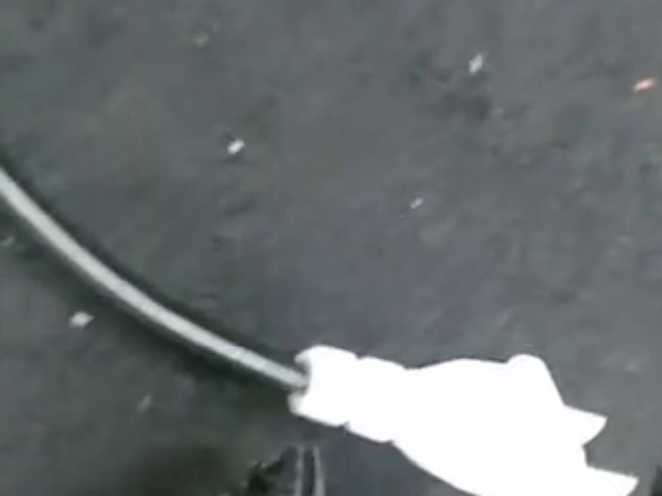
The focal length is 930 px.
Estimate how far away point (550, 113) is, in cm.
13.1
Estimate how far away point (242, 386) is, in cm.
12.8
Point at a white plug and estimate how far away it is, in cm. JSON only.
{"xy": [462, 427], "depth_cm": 15.0}
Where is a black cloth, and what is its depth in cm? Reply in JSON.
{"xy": [615, 39], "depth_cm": 13.1}
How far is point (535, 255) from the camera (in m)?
0.14
